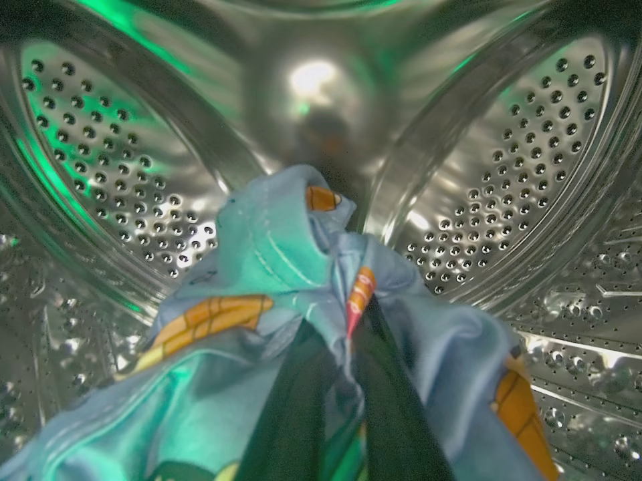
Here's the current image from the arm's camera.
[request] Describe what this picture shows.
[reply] A dark two-fingered gripper is at a bunched-up piece of printed blue fabric inside a shiny metal drum, like that of a washing machine or dryer, with green light reflecting off the metal.
[request] Seen from the camera, which is farther off, the point at (215, 20) or the point at (35, 71)?
[reply] the point at (35, 71)
[request] What's the distance from my viewpoint to the perforated steel drum at (527, 167) in cm?
[reply] 26.6 centimetres
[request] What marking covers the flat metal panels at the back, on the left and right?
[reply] They are covered with rows of small round holes.
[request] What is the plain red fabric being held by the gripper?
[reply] The fabric is blue, with a colourful print.
